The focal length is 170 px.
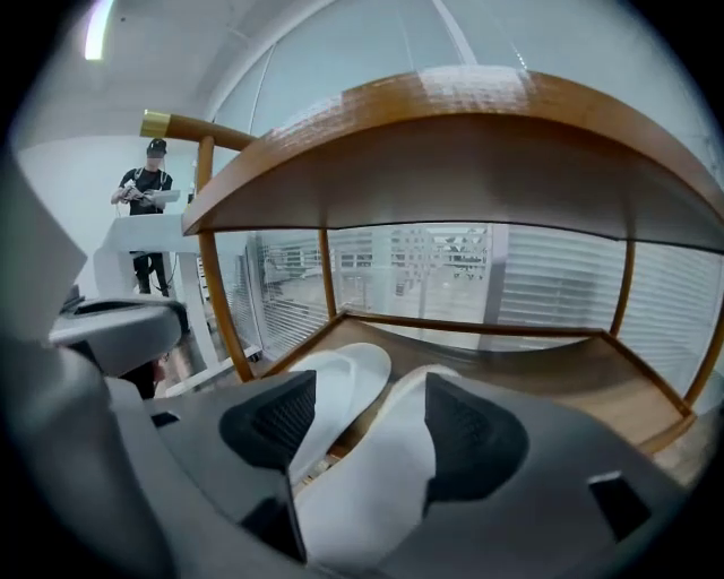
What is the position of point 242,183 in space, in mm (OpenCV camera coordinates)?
(-61, -53, 67)

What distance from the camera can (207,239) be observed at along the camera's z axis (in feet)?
0.488

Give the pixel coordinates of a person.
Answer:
(147, 187)

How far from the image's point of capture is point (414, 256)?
41.4 cm

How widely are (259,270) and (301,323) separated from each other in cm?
39.8

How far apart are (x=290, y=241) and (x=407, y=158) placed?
0.718 metres

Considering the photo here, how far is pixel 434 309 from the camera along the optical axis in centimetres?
41.7

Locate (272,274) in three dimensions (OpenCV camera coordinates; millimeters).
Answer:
(-468, -79, 803)

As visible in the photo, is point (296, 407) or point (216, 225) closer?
point (296, 407)

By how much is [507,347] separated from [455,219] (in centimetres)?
29.8

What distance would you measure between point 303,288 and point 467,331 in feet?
2.032

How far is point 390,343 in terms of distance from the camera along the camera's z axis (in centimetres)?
32.3

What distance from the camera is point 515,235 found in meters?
0.284

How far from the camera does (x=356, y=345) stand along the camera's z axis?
309 millimetres

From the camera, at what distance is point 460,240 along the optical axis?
348 mm

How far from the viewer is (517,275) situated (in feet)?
0.984

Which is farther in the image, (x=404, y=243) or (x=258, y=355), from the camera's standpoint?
(x=258, y=355)

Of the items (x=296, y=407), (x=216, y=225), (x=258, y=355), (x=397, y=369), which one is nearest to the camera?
(x=296, y=407)
